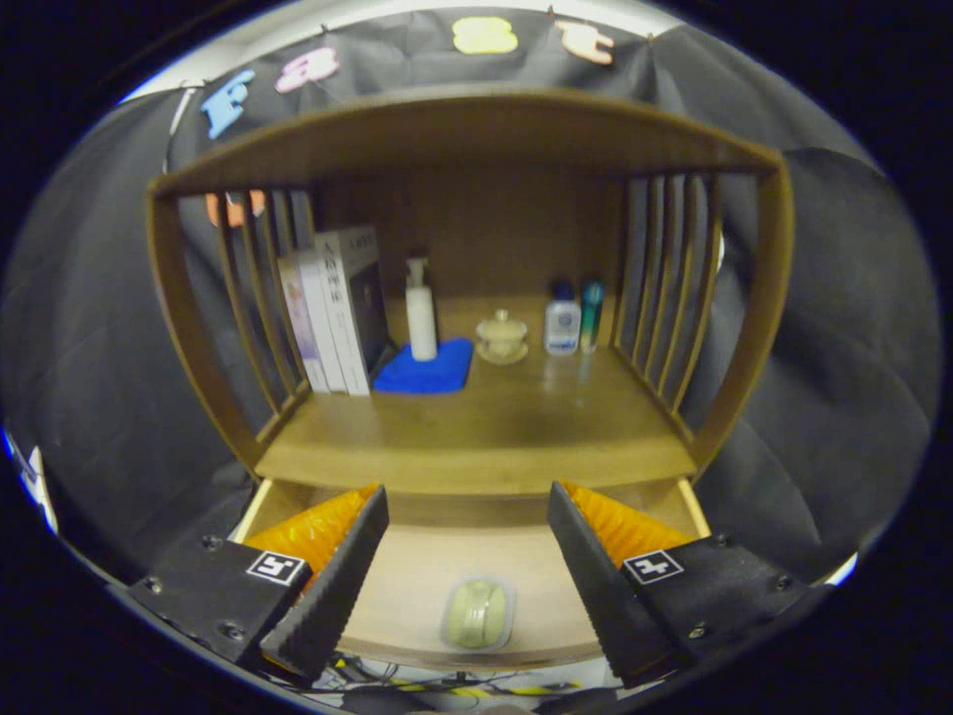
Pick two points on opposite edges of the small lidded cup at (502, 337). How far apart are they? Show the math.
True size: about 7.9 cm
Edges: (476, 337), (526, 337)
Size in the image = 526 - 476 = 50 px
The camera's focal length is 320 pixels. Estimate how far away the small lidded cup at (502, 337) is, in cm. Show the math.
Distance = focal length * true size / size in the image = 320 * 7.9 / 50 = 50.6 cm
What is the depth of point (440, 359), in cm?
49.3
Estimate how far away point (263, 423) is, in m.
1.116
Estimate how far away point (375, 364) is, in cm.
48.1
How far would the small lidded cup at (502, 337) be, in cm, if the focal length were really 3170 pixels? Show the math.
Distance = focal length * true size / size in the image = 3170 * 7.9 / 50 = 500.9 cm
